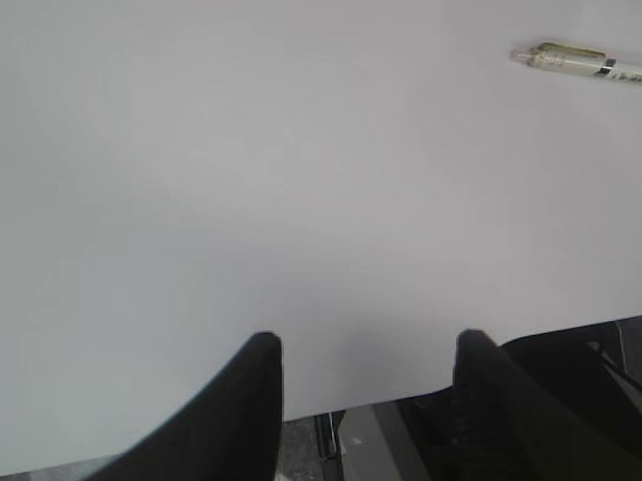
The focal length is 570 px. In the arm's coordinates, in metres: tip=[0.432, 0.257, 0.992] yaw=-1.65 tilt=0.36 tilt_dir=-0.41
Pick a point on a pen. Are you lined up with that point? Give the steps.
Pen: pixel (551, 56)
Going straight down, the gripper lands at: (319, 261)
Error right in the picture ~ 0.140 m
Error up in the picture ~ 0.124 m
Picture right, in the arm's axes = (cos(yaw), sin(yaw)) = (cos(-1.65), sin(-1.65)) = (-0.079, -0.997)
Picture up, in the arm's axes = (-sin(yaw), cos(yaw)) = (0.997, -0.079)
Move = error right * picture right + error up * picture up = 0.140 * (-0.079, -0.997) + 0.124 * (0.997, -0.079) = (0.113, -0.149) m
Goal = tip + move = (0.432, 0.257) + (0.113, -0.149) = (0.545, 0.108) m
Length of the move = sqrt(0.113**2 + (-0.149)**2) = 0.187 m
Lined up (within 0.02 m)? 0.187 >= 0.02, so no
